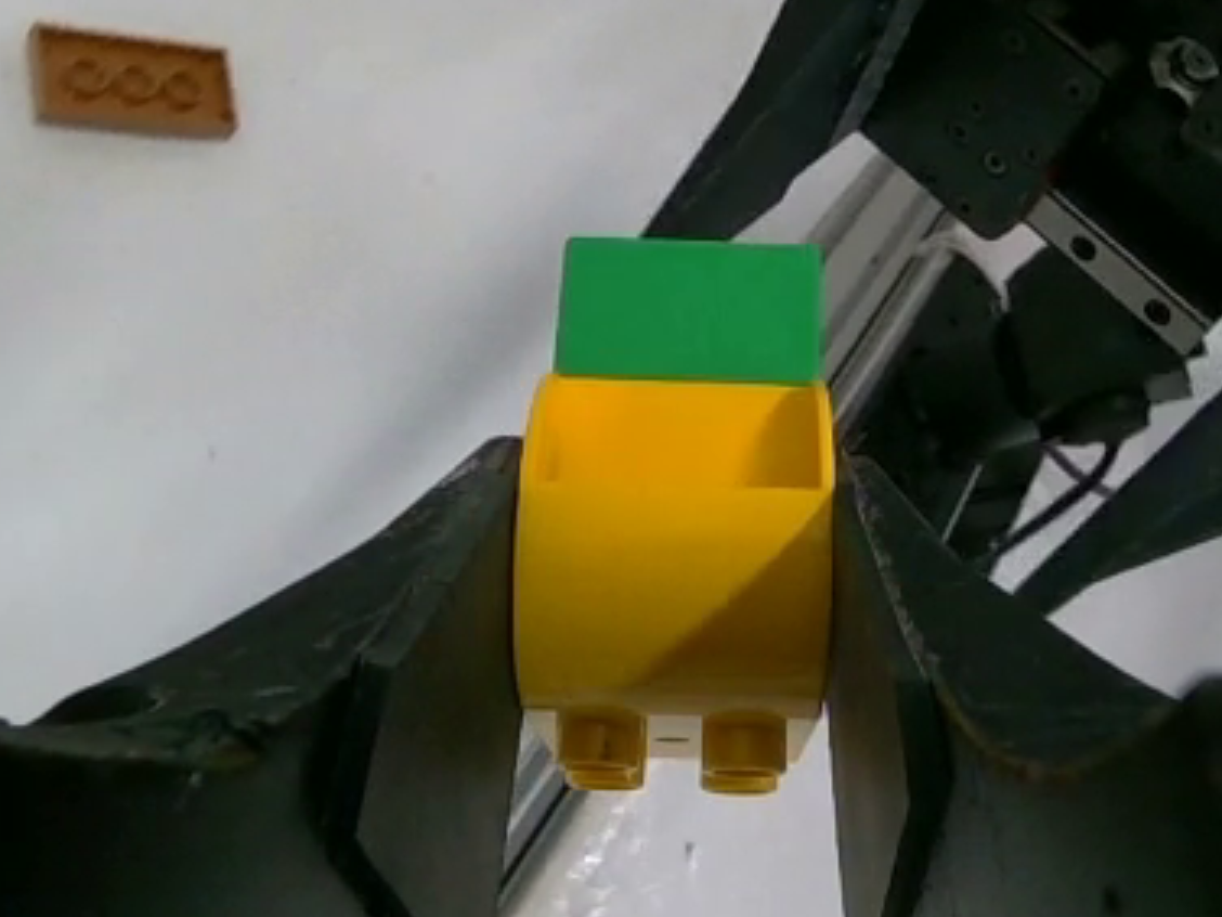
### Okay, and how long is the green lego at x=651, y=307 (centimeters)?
My estimate is 3.2 centimeters.

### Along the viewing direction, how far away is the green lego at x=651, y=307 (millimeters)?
Depth: 156 millimeters.

